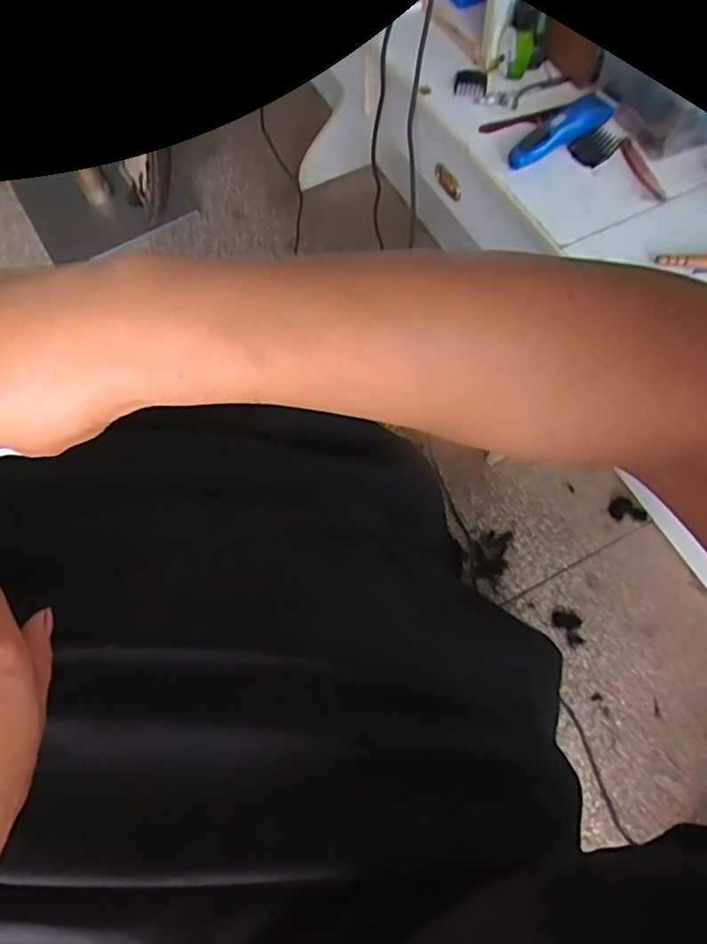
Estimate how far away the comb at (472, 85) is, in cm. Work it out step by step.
Opposite edges: (453, 85), (487, 85)
Physical size ~ 5.1 cm
Size in pixels = 487 - 453 = 34 px
Focal length ~ 570 px
Distance from the camera = focal length * physical size / size in pixels = 570 * 5.1 / 34 = 85.5 cm
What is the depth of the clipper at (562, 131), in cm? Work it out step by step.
Opposite edges: (508, 161), (614, 102)
Physical size ~ 16.7 cm
Size in pixels = sqrt((614 - 508)**2 + (161 - 102)**2) = 121 px
Distance from the camera = focal length * physical size / size in pixels = 570 * 16.7 / 121 = 78.7 cm
